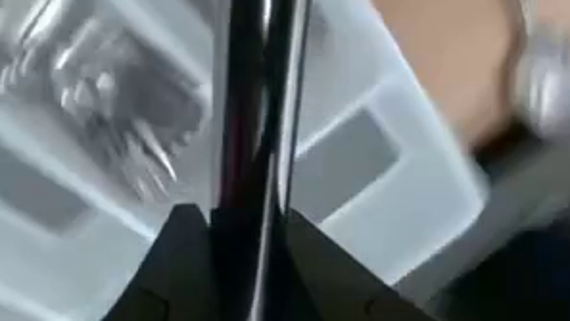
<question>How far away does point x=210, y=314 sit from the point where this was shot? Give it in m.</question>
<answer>Approximately 0.069 m</answer>
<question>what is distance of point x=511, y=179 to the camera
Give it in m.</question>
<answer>Approximately 0.386 m</answer>
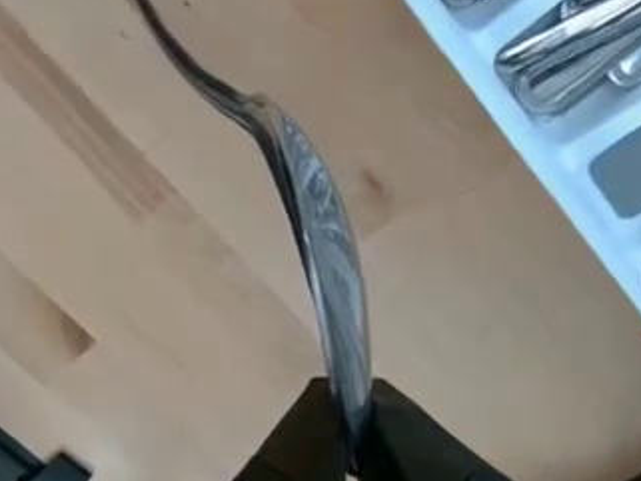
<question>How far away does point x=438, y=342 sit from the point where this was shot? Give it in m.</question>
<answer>Approximately 0.326 m</answer>
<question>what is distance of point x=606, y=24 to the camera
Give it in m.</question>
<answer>Approximately 0.258 m</answer>
